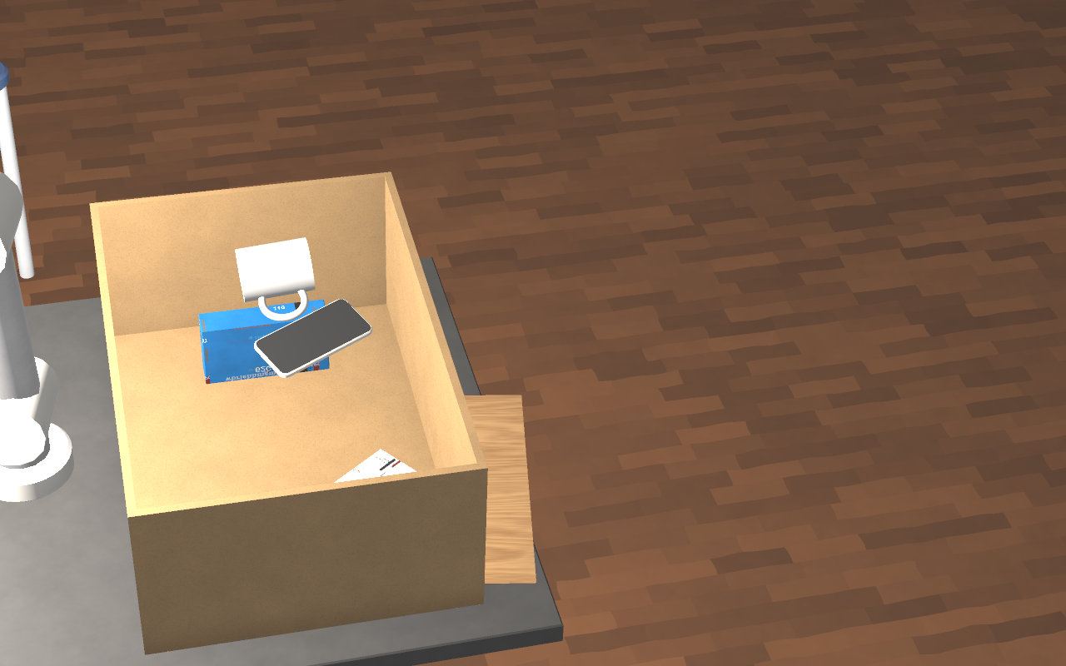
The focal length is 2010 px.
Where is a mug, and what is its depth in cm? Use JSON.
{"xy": [276, 274], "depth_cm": 263.3}
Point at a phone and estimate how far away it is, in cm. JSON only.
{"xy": [312, 338], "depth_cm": 262.4}
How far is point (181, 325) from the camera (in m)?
2.777
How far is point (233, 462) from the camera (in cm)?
257.3
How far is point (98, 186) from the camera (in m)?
4.195
